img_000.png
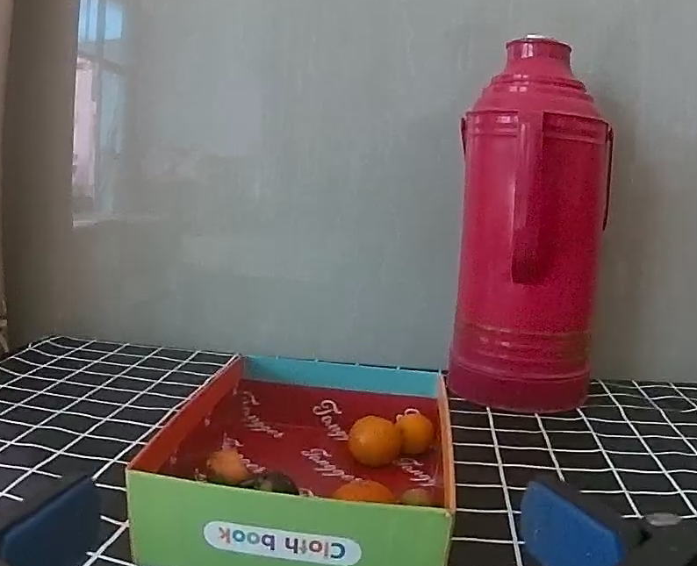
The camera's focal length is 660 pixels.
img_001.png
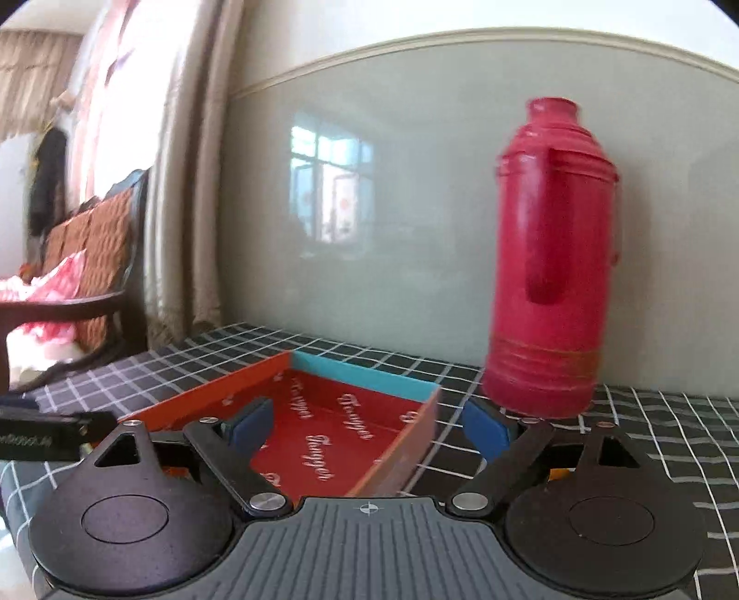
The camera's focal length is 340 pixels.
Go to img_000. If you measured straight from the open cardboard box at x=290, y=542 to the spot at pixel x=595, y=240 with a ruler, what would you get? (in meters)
about 0.443 m
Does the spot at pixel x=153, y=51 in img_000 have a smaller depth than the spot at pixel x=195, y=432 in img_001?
no
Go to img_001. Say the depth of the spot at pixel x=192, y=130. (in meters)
about 0.592 m
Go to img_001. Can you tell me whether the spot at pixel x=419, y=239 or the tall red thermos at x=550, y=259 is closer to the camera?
the tall red thermos at x=550, y=259
